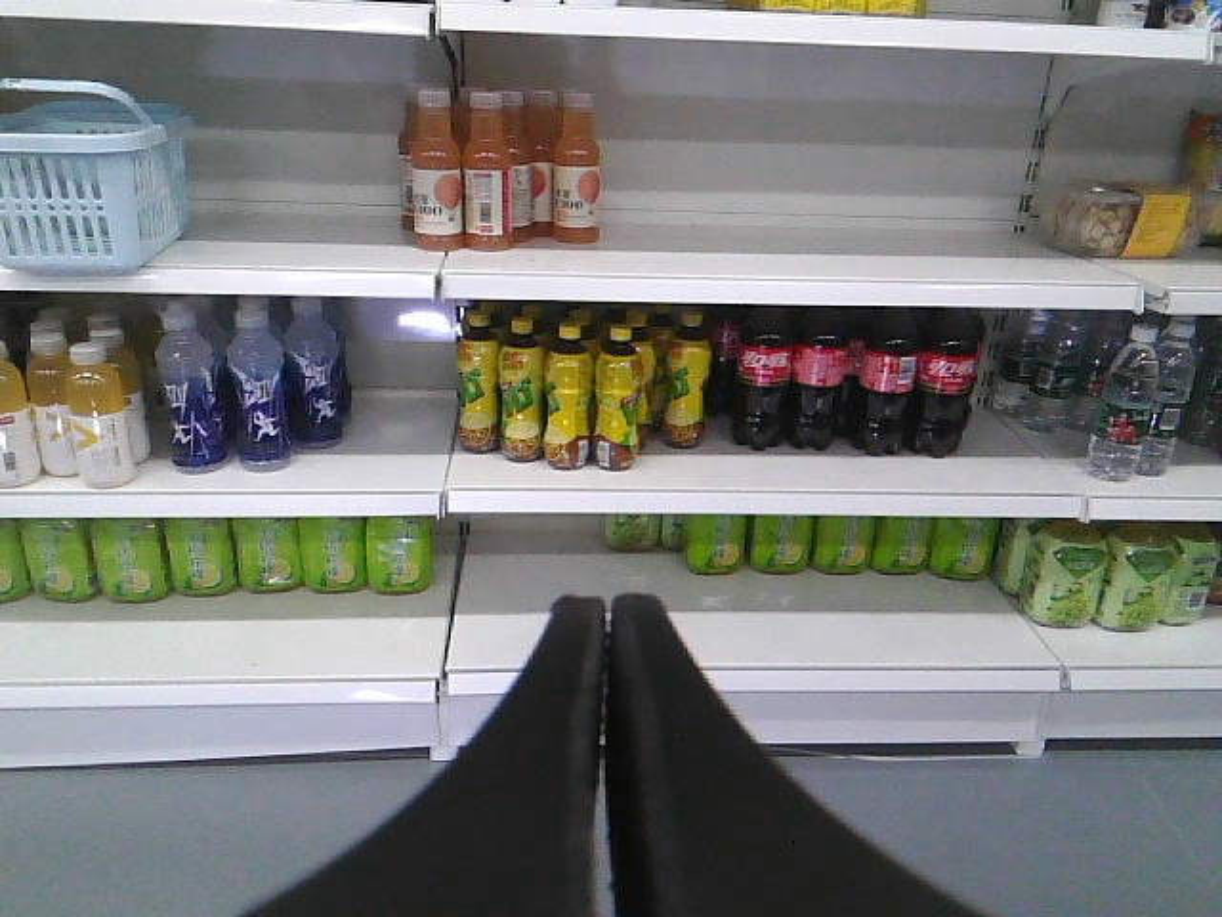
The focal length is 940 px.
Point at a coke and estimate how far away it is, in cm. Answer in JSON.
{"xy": [766, 354], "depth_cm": 135.6}
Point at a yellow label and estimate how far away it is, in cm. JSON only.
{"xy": [1159, 224], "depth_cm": 131.0}
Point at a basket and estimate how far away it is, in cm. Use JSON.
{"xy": [90, 167], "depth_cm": 101.9}
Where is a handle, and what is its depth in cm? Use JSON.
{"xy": [117, 94], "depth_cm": 101.3}
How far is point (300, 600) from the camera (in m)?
1.46
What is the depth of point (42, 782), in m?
1.31
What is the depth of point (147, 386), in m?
1.36
